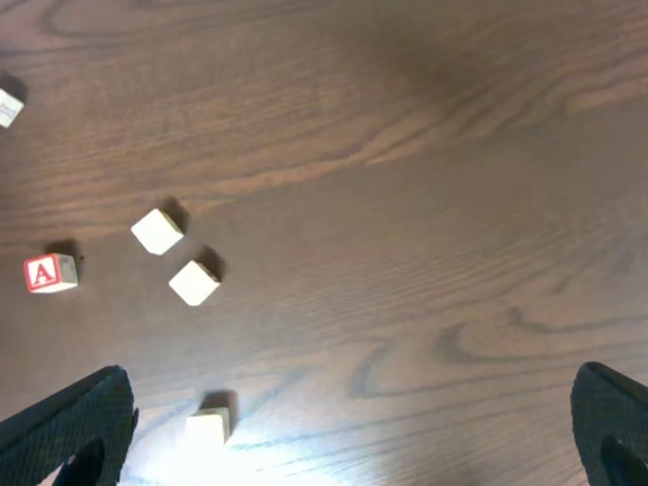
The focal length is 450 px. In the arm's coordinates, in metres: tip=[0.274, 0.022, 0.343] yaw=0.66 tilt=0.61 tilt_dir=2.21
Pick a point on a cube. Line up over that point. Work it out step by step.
Cube: at (50, 270)
Spot straight below the gripper: (341, 335)
Gap right in the image ≈ -0.270 m
Gap up in the image ≈ 0.059 m
Image right, in the arm's axes = (cos(yaw), sin(yaw)) = (cos(0.66), sin(0.66)) = (0.790, 0.613)
Image up, in the arm's axes = (-sin(yaw), cos(yaw)) = (-0.613, 0.790)
Move = gap right × image right + gap up × image up = -0.270 × (0.790, 0.613) + 0.059 × (-0.613, 0.790) = (-0.249, -0.119) m
New position = tip + move = (0.274, 0.022) + (-0.249, -0.119) = (0.025, -0.097) m
Length of the move = √((-0.249)² + (-0.119)²) = 0.276 m
Already lined up (within 0.02 m)? 0.276 ≥ 0.02, so no
